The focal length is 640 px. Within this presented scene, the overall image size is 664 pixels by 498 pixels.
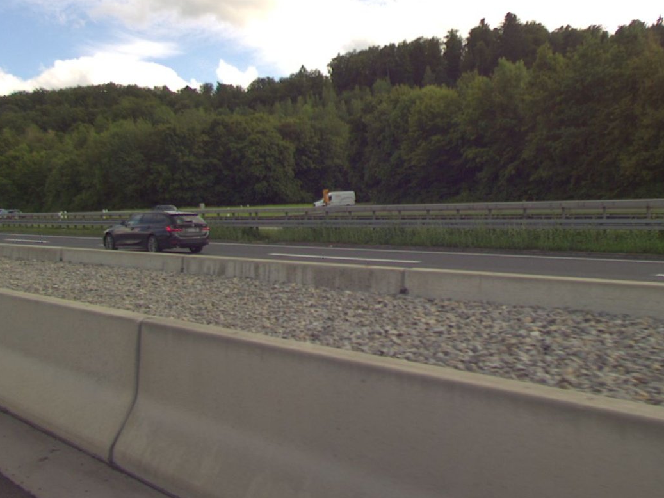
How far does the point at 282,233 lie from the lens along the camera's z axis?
28679mm

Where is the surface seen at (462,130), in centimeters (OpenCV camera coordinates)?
(1110, -973, 5285)

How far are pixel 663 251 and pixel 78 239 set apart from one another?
1414 inches

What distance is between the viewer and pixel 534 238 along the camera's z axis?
2027 cm

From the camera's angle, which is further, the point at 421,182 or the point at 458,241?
the point at 421,182

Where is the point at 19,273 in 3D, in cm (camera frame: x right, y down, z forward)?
(-442, 32, 934)

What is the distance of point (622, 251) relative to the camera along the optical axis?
18028 mm

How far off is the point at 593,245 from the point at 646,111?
22.8 meters

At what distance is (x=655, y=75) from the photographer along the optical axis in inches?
1434

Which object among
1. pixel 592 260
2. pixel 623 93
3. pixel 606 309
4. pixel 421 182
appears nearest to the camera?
pixel 606 309

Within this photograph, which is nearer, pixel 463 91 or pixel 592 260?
pixel 592 260

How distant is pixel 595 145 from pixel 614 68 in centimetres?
545

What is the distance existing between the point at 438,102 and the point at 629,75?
2194cm

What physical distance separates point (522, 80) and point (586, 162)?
1285 centimetres

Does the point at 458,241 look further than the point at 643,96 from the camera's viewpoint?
No

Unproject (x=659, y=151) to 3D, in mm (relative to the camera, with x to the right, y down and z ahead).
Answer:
(18945, -5473, 35796)

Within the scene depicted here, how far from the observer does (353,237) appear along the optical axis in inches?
1011

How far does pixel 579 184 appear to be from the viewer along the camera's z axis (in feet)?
151

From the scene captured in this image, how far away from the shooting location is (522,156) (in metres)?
46.7

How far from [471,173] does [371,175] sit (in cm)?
1009

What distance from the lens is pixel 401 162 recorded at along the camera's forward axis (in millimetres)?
62737

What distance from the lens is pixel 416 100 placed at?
6171 cm

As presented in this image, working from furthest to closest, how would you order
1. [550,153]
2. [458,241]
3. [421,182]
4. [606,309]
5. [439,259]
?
1. [421,182]
2. [550,153]
3. [458,241]
4. [439,259]
5. [606,309]
